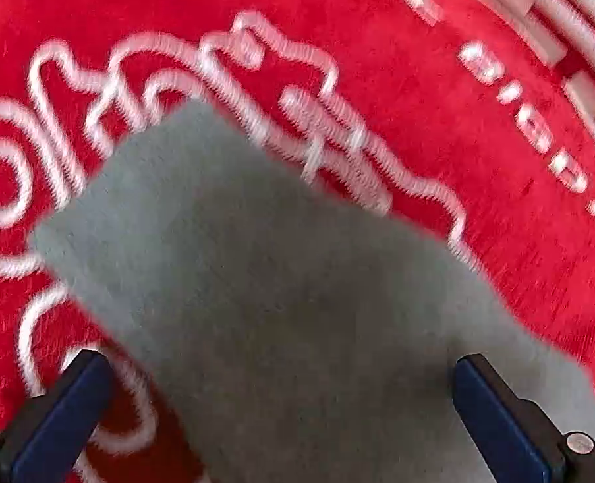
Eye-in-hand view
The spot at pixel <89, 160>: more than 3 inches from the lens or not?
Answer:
Yes.
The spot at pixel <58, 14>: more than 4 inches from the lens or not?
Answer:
Yes.
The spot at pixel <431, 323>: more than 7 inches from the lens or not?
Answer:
No.
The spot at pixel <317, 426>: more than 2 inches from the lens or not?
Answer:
Yes.
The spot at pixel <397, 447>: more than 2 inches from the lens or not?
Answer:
Yes.
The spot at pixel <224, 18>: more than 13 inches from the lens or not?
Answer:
No.
